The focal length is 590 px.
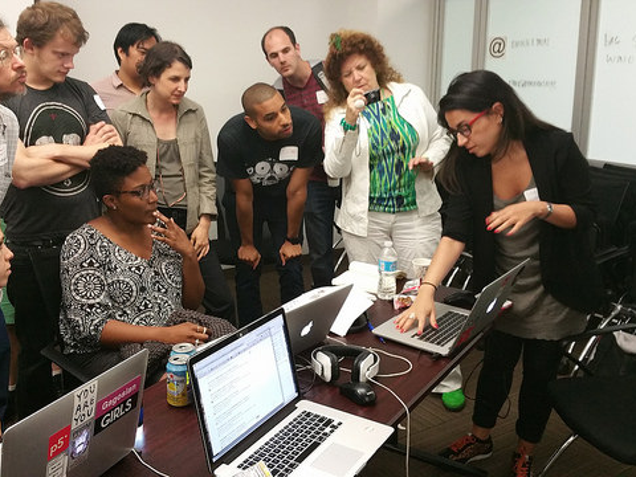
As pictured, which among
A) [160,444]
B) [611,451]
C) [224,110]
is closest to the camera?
[160,444]

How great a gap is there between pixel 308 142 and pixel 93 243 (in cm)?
134

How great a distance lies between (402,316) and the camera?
1947mm

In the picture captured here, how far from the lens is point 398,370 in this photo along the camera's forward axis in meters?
1.78

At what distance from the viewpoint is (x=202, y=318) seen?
2117 mm

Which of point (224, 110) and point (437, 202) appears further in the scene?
point (224, 110)

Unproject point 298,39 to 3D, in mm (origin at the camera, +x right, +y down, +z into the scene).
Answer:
(-166, -1708, 5087)

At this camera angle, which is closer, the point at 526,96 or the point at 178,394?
the point at 178,394

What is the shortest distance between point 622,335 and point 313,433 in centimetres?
173

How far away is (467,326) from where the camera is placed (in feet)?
5.85

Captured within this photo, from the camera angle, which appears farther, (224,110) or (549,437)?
(224,110)

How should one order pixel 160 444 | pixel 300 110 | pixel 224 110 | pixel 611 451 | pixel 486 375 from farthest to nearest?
pixel 224 110
pixel 300 110
pixel 486 375
pixel 611 451
pixel 160 444

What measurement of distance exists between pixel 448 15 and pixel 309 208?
3.12 metres

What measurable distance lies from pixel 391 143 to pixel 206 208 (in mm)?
935

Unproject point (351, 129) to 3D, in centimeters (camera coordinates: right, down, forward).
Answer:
(14, -47, 257)

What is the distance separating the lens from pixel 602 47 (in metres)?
4.39

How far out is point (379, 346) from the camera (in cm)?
192

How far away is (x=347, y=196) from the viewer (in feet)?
9.27

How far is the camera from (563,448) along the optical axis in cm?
212

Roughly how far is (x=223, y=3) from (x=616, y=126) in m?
3.09

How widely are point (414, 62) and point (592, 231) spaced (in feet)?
13.0

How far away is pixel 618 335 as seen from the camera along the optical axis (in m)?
2.58

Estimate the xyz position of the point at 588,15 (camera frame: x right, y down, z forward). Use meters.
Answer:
(1.99, -1.64, 4.43)
